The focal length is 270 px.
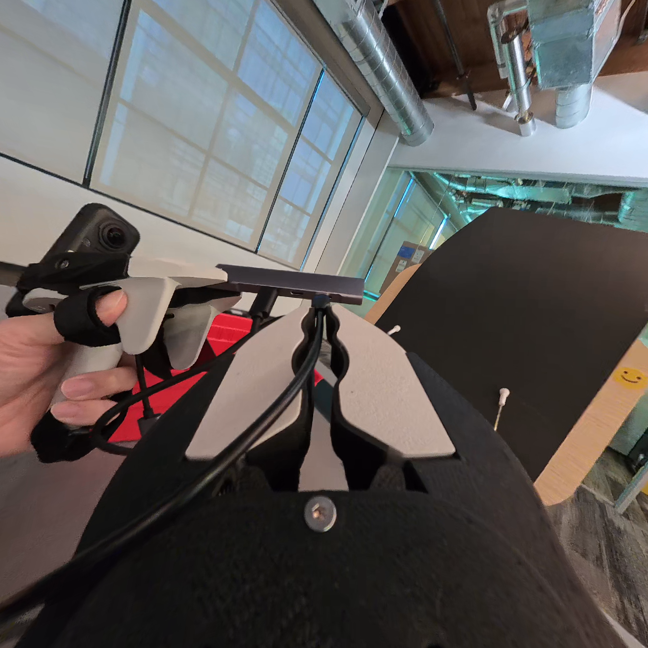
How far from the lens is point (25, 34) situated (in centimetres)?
166.5

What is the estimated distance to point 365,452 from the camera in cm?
6.8

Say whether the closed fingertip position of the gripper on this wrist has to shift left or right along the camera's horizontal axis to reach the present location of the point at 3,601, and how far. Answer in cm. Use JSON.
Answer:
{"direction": "left", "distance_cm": 5.5}

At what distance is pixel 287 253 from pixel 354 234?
2.929ft

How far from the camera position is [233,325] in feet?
1.74

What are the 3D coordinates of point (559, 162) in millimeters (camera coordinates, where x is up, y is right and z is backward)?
(1323, 1932, -2228)

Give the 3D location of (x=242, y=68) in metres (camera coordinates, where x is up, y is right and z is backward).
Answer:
(2.261, -0.719, -2.407)

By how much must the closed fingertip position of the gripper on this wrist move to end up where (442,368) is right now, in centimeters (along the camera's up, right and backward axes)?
(-7.1, 17.3, -24.8)

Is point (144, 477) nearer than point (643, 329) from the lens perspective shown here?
Yes

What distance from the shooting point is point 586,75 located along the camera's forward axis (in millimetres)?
1761

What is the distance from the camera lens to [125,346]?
16.0 centimetres

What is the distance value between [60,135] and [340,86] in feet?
8.55

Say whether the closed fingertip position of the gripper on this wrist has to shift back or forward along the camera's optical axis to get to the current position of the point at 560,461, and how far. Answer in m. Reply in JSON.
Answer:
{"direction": "forward", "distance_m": 0.148}

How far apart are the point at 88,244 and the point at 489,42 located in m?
3.87

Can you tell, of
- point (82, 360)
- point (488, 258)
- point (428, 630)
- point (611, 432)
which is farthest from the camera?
point (488, 258)

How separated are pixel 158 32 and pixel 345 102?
6.182ft

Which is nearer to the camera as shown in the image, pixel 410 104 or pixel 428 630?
pixel 428 630

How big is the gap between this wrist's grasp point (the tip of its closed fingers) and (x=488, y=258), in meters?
0.43

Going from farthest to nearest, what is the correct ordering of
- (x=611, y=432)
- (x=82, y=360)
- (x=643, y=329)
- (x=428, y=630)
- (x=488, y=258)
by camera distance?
(x=488, y=258), (x=643, y=329), (x=611, y=432), (x=82, y=360), (x=428, y=630)

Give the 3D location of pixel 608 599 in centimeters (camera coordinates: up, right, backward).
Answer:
(-146.6, 151.2, -144.8)

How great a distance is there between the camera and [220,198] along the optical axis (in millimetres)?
2747

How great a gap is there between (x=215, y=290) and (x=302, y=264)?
358.4 centimetres

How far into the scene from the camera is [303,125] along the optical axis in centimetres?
295.0

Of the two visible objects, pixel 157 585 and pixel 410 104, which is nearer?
pixel 157 585

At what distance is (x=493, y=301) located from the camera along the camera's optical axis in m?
0.41

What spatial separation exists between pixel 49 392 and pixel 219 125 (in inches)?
120.57

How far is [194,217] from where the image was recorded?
2667 millimetres
